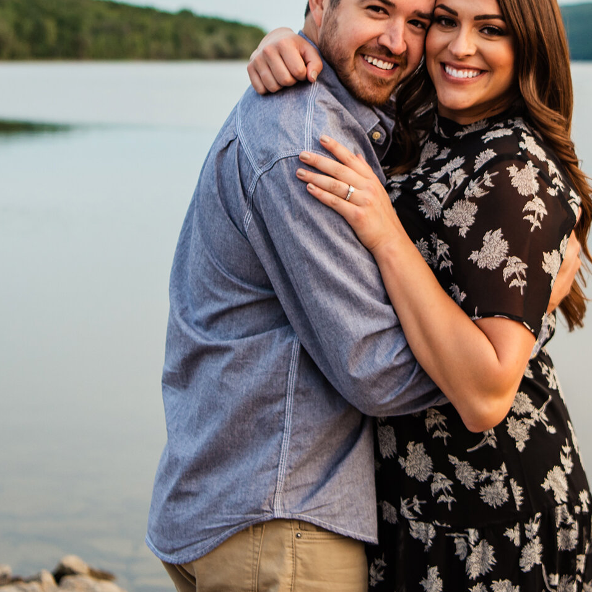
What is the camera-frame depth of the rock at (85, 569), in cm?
454.7
